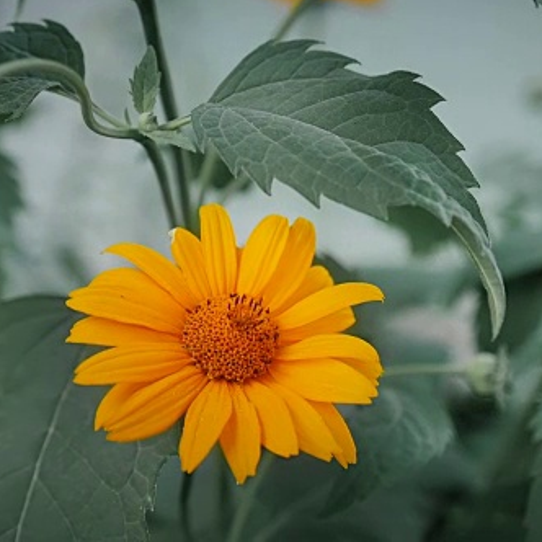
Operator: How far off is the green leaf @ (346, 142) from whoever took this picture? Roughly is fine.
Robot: Roughly 30 centimeters.
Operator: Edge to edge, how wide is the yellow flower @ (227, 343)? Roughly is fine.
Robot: Looks like 6 centimeters.
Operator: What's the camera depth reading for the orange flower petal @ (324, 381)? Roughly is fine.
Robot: That's 30 centimeters.
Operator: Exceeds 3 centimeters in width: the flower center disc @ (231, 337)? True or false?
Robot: False
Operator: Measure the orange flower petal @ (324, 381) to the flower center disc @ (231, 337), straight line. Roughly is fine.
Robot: ~2 centimeters
